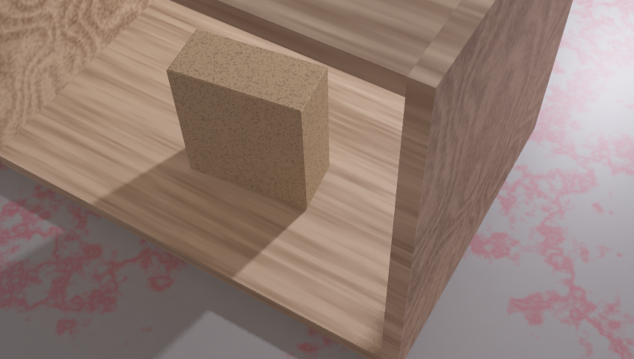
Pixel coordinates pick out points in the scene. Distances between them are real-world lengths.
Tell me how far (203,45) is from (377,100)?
145mm

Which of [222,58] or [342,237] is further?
[342,237]

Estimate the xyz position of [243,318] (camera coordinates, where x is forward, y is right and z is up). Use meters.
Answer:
(0.478, -0.043, -0.081)

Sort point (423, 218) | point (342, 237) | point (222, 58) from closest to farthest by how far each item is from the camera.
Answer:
point (423, 218) → point (222, 58) → point (342, 237)

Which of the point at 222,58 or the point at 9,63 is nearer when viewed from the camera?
the point at 222,58

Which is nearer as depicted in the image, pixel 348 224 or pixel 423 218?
pixel 423 218

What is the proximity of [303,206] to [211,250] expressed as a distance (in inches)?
2.50

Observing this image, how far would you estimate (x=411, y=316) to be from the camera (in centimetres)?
41.7

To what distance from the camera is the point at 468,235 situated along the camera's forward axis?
481 mm

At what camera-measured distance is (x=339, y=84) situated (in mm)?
571

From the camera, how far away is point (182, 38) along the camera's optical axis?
0.601 m

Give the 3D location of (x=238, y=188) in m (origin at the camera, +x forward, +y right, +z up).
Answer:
(0.520, -0.050, -0.005)

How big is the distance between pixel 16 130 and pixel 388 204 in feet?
0.837

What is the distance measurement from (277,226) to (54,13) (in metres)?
0.205

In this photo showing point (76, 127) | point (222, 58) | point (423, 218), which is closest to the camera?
point (423, 218)

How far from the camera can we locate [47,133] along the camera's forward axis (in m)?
0.551

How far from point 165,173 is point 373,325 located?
6.69 inches

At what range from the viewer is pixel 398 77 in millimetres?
271

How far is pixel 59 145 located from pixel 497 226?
29.2 cm

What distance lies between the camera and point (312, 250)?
49.2 cm

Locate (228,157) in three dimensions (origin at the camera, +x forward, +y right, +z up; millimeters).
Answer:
(499, -54, 14)

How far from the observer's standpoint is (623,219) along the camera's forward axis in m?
0.511

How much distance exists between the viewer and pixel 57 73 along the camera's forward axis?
0.562m
